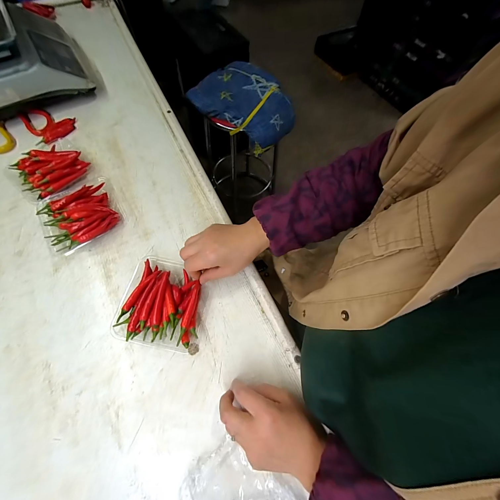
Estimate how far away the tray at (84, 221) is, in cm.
43.1
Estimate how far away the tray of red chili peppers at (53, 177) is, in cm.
47.4
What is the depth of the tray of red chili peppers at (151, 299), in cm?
36.7
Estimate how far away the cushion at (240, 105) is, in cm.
90.9
